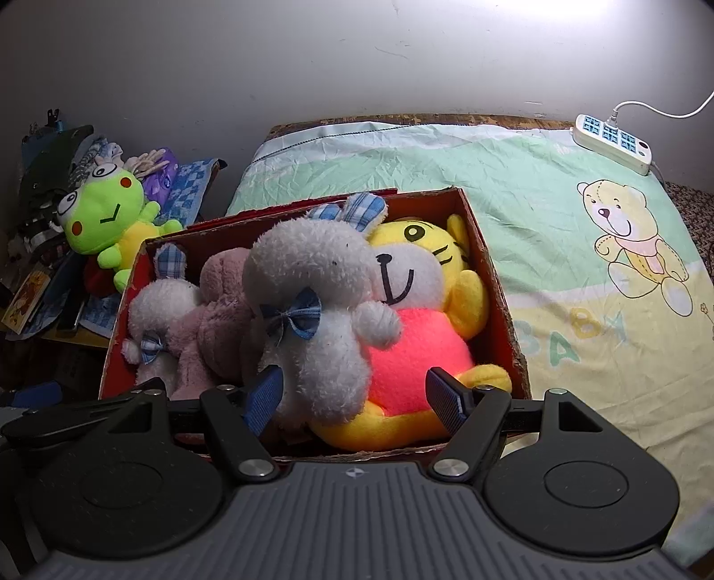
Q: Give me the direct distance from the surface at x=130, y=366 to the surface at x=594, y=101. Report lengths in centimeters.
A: 86.8cm.
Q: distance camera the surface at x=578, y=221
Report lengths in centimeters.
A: 38.3cm.
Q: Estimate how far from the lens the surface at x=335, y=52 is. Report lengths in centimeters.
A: 48.9cm.
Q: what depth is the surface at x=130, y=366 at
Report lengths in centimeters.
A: 22.7cm.
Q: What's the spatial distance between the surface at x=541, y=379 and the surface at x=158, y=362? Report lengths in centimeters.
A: 34.2cm.
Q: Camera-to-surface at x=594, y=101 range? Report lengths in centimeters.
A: 48.2cm.
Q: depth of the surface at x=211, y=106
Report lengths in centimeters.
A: 57.6cm.
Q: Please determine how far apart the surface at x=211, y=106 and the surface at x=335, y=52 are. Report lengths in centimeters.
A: 28.5cm.
